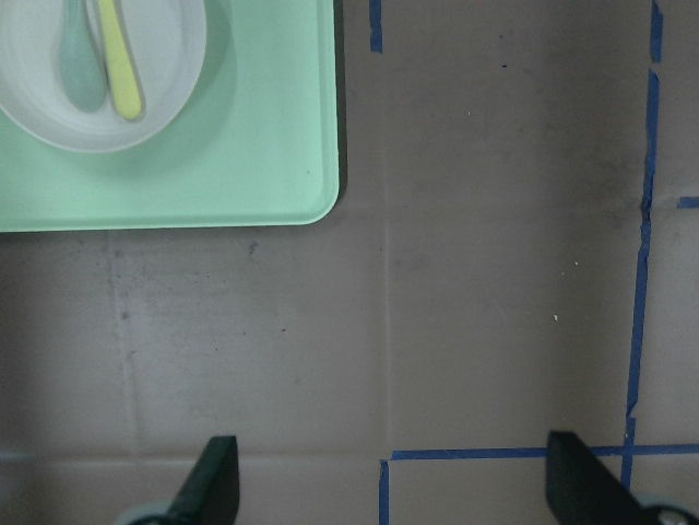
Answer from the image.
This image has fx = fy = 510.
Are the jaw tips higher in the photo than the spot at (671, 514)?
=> yes
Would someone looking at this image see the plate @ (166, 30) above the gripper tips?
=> yes
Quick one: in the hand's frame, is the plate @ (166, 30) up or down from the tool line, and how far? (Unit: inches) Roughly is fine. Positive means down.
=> -9
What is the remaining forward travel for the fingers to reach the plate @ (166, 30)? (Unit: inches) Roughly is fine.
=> 11
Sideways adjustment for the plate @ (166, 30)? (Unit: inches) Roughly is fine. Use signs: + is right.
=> -7
